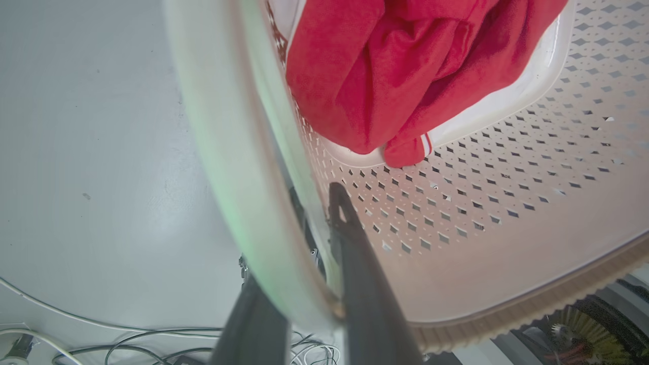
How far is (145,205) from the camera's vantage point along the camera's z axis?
411mm

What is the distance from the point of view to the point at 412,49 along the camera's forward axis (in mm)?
186

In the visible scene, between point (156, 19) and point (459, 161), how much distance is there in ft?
1.448

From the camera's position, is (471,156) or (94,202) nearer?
(471,156)

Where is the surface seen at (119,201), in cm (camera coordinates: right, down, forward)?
(-34.8, 4.7, 41.2)

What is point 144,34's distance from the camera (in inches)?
13.68

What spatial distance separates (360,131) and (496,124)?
7.21 inches

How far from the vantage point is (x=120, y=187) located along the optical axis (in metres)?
0.410

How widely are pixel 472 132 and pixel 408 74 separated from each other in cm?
15.0

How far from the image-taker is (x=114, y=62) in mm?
352

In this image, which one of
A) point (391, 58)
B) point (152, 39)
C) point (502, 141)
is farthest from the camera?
point (152, 39)

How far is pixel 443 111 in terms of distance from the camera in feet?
0.737

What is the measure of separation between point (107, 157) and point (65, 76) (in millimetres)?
131

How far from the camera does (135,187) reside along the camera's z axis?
414mm

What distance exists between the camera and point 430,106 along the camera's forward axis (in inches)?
8.69

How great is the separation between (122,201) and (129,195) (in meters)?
0.015

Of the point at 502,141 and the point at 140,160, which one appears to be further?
the point at 140,160

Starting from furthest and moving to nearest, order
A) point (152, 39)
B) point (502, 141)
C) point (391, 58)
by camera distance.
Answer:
point (152, 39)
point (502, 141)
point (391, 58)

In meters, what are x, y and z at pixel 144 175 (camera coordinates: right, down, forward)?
(-0.299, 0.003, 0.406)

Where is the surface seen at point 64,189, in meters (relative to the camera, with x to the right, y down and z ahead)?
(-0.446, 0.028, 0.405)

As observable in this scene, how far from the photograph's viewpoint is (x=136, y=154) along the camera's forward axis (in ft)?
1.315

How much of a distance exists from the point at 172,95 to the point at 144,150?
10.4 centimetres
